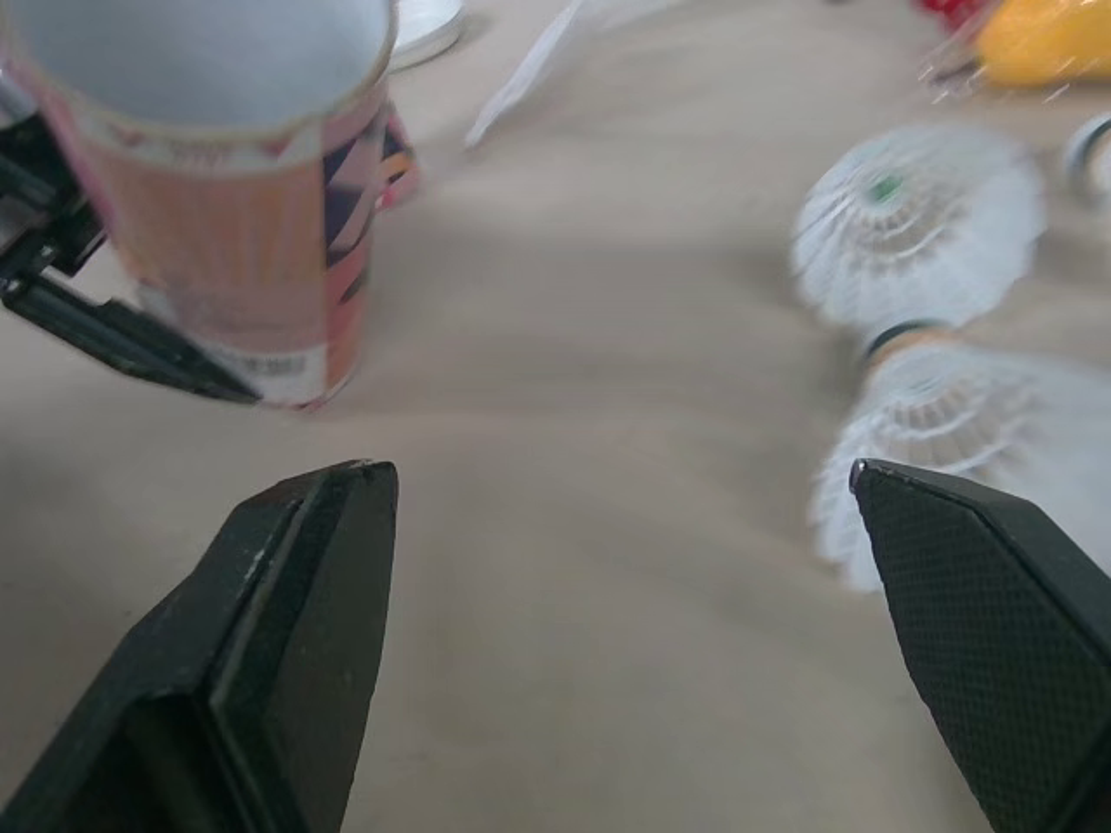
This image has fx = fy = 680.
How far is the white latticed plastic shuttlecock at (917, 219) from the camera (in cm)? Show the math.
Actual span ≈ 5.9 cm
Edges: (912, 127), (923, 315)
Apparent span = sqrt((923 - 912)^2 + (315 - 127)^2) = 188 px
Distance = focal length * actual span / apparent span = 680 * 5.9 / 188 = 21.3 cm
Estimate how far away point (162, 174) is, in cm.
13.3
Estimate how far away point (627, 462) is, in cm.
19.0
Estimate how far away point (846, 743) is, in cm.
12.1
